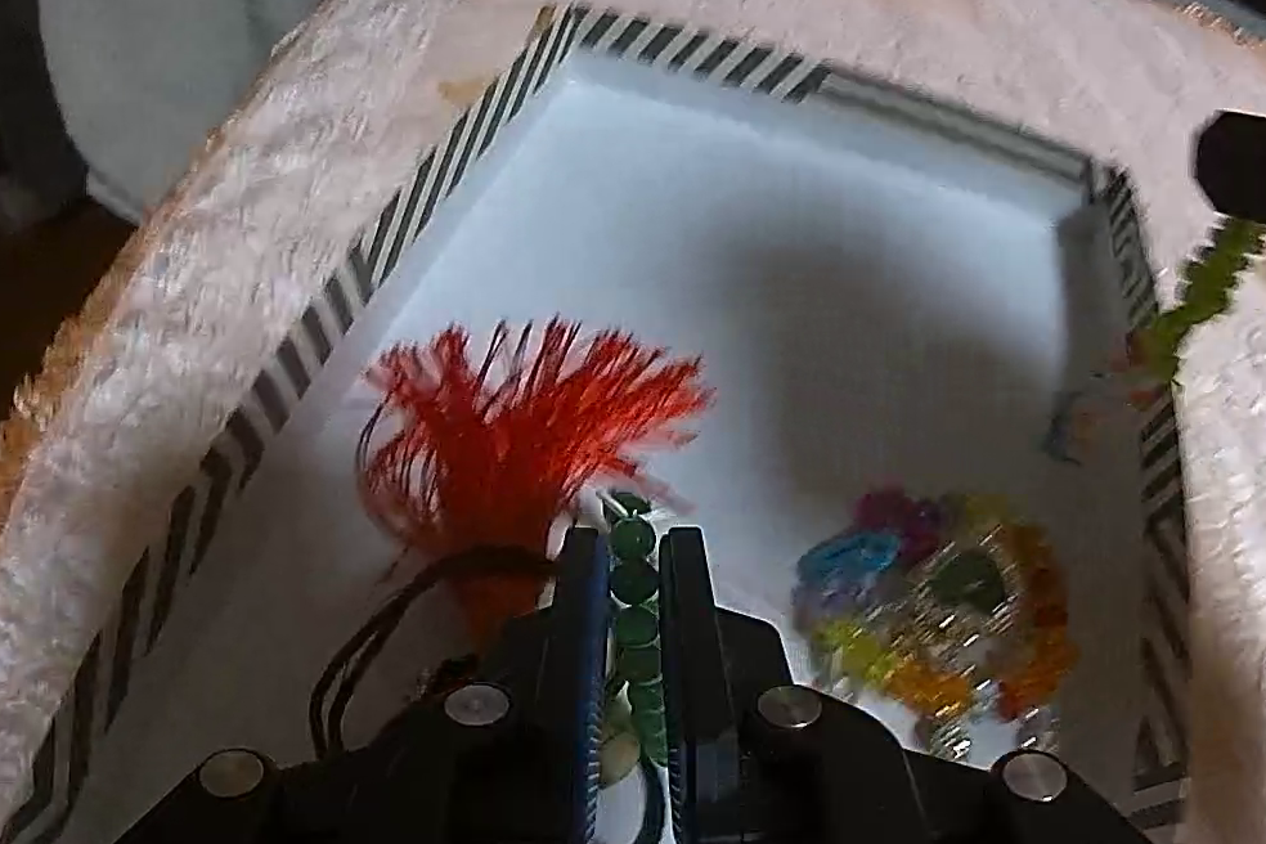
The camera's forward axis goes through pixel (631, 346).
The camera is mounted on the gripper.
What is the 3D position of the thick red tassel relative to the camera, given as x, y, z in mm with axes x right, y down, z forward?
(-44, 26, 199)

